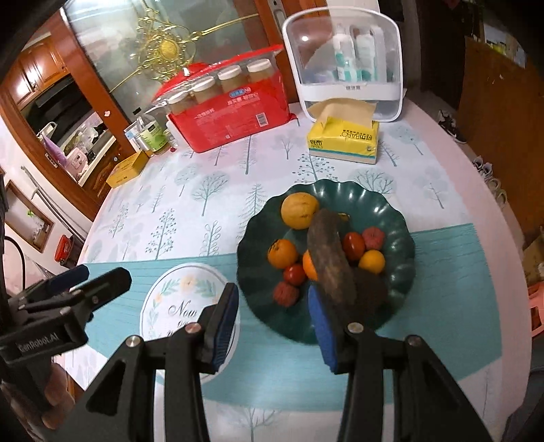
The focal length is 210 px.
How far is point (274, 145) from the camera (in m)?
0.44
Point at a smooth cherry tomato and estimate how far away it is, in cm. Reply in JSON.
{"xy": [354, 243], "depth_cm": 23.9}
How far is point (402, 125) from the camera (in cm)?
38.0
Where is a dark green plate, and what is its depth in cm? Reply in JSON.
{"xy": [367, 207], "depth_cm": 27.6}
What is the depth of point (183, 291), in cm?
30.5
